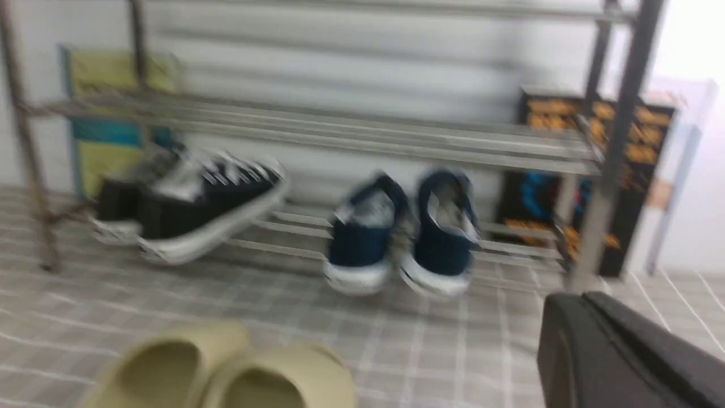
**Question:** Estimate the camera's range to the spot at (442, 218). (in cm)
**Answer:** 59 centimeters

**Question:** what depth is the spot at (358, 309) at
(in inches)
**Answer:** 24 inches

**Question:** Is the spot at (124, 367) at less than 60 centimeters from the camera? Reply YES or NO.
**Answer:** YES

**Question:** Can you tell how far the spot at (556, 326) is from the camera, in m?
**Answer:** 0.10 meters

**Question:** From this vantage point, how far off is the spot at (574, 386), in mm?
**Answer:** 82 millimeters

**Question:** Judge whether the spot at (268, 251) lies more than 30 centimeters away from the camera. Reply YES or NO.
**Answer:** YES

